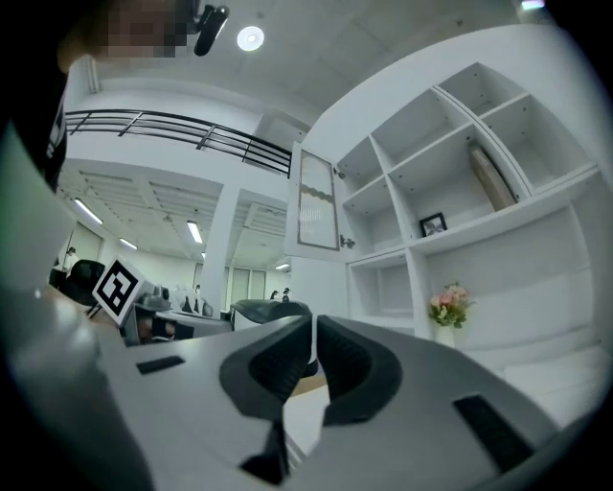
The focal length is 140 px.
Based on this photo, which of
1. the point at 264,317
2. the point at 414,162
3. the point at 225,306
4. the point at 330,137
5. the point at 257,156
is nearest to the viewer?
the point at 414,162

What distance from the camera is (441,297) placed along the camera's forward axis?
0.377 metres

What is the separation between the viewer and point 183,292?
59.3cm

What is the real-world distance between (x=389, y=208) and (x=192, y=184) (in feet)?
7.234

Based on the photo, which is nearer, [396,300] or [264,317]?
[396,300]

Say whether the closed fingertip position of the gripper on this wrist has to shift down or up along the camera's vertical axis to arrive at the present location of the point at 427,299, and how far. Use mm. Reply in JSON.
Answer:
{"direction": "down", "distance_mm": 147}

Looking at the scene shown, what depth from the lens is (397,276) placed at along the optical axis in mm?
657

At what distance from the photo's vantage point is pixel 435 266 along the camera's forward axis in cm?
50.3

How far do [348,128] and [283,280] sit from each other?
225.44 inches

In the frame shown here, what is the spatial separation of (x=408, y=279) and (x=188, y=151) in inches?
103.62

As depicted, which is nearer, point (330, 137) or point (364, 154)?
point (364, 154)

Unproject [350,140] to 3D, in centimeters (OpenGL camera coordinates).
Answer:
(36.5, 97.7, -115.9)

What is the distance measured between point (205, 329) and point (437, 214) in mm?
829

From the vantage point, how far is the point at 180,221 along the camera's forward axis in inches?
108.42

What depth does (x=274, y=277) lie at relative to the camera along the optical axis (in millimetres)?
5861

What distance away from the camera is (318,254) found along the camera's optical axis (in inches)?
22.51

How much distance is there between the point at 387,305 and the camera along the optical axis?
0.668 metres

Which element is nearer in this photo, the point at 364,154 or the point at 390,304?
the point at 390,304

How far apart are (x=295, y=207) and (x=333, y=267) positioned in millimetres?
656

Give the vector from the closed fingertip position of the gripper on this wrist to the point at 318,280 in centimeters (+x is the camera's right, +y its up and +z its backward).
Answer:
(7.1, -25.7, -112.5)

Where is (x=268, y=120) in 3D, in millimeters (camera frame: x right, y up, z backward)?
(-1098, 3221, -2981)

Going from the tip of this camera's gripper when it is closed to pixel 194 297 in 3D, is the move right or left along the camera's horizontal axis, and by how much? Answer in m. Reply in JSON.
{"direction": "left", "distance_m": 0.622}

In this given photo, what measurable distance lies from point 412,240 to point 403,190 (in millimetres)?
290

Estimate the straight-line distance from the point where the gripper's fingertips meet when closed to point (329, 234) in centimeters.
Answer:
54.7

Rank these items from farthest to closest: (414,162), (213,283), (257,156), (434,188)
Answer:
(257,156)
(213,283)
(434,188)
(414,162)

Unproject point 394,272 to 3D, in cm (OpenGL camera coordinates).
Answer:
(42.5, -14.4, -67.4)

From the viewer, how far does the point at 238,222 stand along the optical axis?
2.846m
